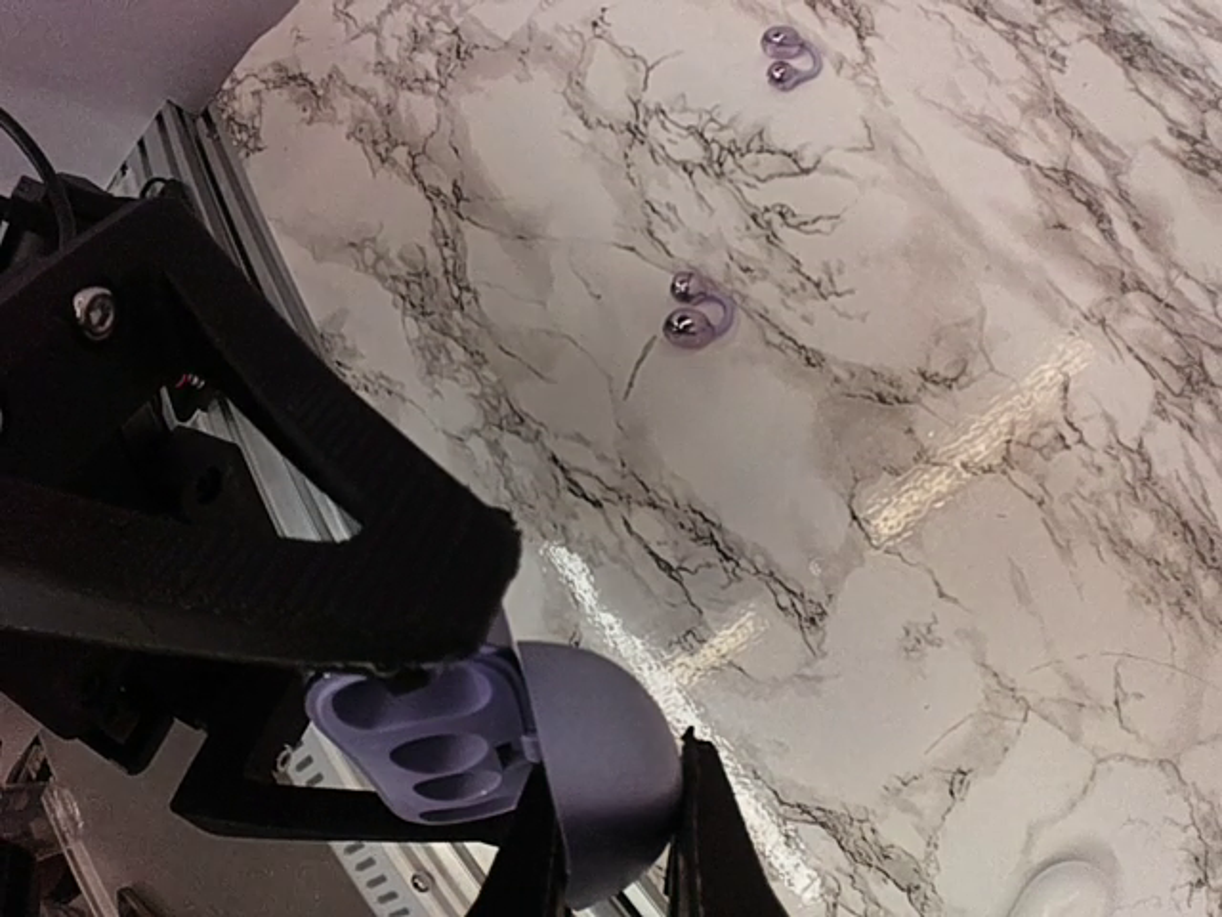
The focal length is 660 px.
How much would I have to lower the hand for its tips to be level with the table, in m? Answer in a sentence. The tips are 0.153 meters up.
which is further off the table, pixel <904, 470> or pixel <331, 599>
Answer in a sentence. Pixel <331, 599> is higher.
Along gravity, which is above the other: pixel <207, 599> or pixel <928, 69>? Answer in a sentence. Pixel <207, 599> is higher.
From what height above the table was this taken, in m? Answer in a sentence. The camera is at 0.245 meters.
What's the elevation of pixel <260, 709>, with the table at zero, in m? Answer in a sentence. Its height is 0.147 meters.
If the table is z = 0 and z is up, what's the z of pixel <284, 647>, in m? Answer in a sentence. It's 0.203 meters up.
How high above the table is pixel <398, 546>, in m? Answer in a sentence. It's 0.195 meters up.
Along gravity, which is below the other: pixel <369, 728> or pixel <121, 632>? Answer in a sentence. It's pixel <369, 728>.
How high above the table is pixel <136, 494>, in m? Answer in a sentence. It's 0.175 meters up.
